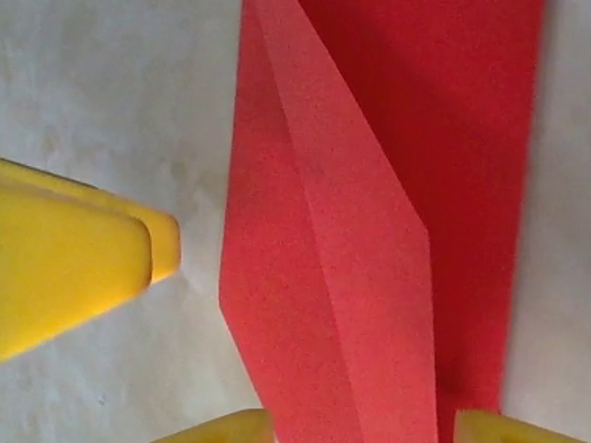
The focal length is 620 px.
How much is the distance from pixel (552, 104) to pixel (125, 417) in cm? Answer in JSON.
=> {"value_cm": 19.2}
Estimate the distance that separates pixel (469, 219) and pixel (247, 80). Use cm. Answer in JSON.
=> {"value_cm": 8.4}
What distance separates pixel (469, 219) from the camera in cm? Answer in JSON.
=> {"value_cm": 13.2}
